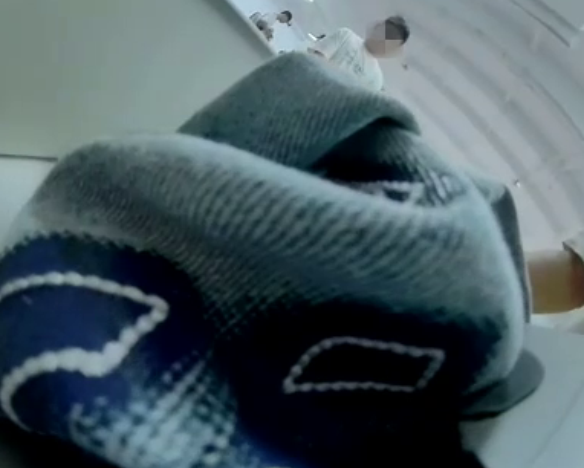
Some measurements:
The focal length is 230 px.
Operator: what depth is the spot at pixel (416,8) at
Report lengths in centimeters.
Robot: Roughly 218.6 cm.
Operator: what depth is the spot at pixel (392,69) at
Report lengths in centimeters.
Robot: Roughly 354.7 cm.
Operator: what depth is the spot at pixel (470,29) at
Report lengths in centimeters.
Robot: Roughly 179.7 cm.
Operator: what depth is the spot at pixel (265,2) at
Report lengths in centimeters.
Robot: Roughly 261.7 cm.
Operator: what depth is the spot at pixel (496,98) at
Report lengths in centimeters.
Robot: Roughly 236.9 cm.
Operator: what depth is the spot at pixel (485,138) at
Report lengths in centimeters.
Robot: Roughly 326.9 cm.
